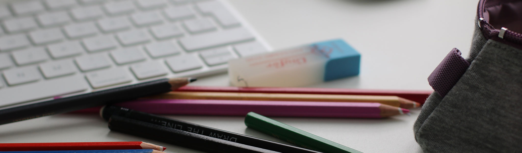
Query: I need to know which of the keyboard key seen at [216, 38] and the tan colored pencil seen at [288, 97] is farther from the camera.
[A] the tan colored pencil
[B] the keyboard key
Result: [B]
Query: How broad is the blue end of eraser?
Result: 20 mm.
Query: Give the 3D distance separating the blue end of eraser seen at [339, 59] and the pink pencil seen at [261, 107].
[A] 56 mm
[B] 26 mm
Result: [A]
Query: How far is the keyboard key seen at [216, 38] away from the tan colored pencil seen at [288, 97]?
[A] 160 mm
[B] 290 mm
[C] 526 mm
[D] 88 mm
Result: [D]
